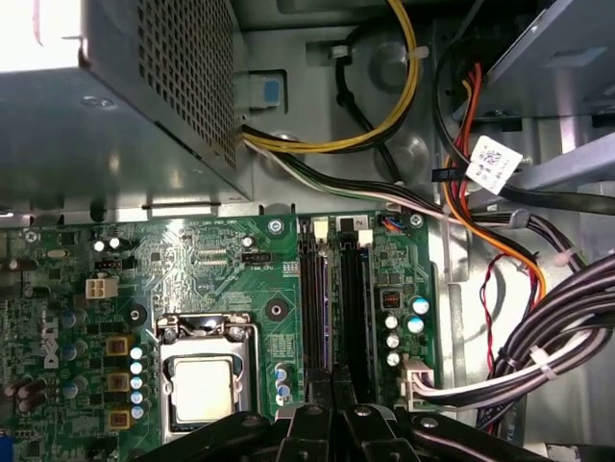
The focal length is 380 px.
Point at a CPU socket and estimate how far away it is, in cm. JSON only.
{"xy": [209, 351], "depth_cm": 19.2}
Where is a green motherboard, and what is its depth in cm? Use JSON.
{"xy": [276, 295], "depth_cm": 19.7}
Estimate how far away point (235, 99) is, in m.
0.178
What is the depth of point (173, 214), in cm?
20.6
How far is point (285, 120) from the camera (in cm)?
21.4
